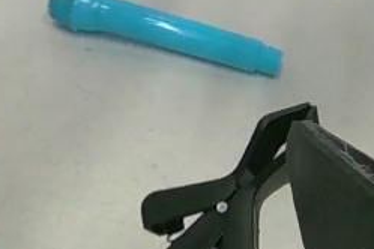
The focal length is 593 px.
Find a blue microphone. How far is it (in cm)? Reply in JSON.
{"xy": [164, 29], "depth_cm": 56.9}
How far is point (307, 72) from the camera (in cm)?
57.2
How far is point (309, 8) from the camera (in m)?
0.639
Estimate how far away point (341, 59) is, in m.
0.585
